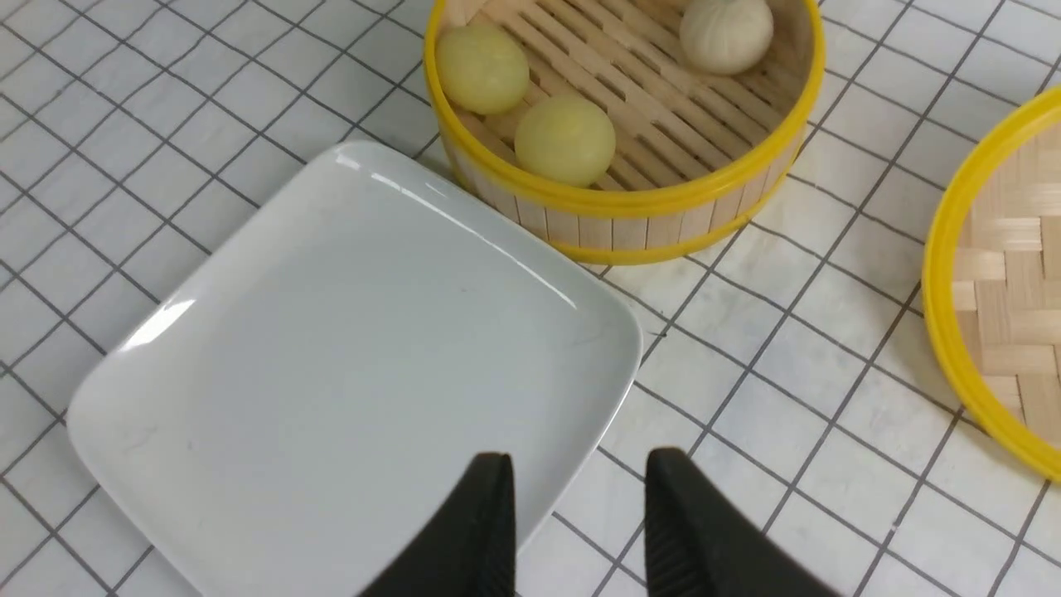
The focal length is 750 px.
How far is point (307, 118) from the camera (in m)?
0.50
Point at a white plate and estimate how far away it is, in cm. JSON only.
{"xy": [385, 341], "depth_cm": 42.1}
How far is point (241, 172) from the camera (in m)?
0.49
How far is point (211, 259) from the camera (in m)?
0.44
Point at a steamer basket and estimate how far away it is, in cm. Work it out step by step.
Pixel: (709, 129)
Endpoints: (441, 132), (802, 132)
Apparent size = 802 - 441 = 361 px
Actual size ~ 19.1 cm
Distance = focal length * actual size / apparent size = 750 * 19.1 / 361 = 39.7 cm
